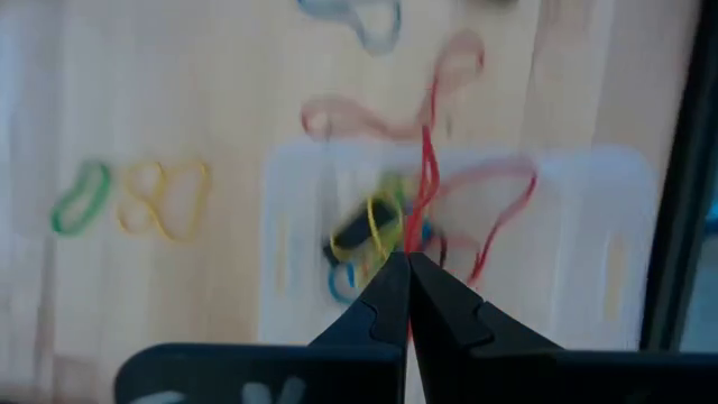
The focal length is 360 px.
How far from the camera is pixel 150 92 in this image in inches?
11.60

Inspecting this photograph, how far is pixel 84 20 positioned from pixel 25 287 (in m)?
0.242

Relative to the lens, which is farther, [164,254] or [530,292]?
[164,254]

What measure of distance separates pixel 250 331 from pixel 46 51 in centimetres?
29.5

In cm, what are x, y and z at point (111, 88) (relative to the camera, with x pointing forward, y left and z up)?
(30.0, 20.9, 9.9)

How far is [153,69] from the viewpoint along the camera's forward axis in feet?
0.960

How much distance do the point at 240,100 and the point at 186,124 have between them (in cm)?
5.0

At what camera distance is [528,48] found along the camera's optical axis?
0.814 ft

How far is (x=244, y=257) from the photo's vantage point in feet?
0.957

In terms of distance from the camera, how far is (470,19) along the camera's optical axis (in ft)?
0.828

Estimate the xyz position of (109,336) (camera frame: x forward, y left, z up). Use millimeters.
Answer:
(316, 222, -114)

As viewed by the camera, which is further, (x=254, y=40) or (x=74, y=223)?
(x=74, y=223)

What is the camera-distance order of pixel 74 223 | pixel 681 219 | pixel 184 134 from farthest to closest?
1. pixel 74 223
2. pixel 184 134
3. pixel 681 219

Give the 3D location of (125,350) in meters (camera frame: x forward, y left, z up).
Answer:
(0.314, 0.207, -0.126)

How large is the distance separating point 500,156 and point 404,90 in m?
0.083

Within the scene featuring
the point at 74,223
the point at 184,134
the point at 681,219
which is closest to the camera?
the point at 681,219

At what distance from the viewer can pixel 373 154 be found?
26.9cm

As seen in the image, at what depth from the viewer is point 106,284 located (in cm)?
31.3

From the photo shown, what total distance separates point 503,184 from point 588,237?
69 mm

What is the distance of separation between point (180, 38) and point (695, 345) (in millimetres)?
438

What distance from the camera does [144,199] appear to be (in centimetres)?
30.2

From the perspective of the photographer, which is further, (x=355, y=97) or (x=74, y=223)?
(x=74, y=223)

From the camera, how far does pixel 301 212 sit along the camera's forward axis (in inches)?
11.08
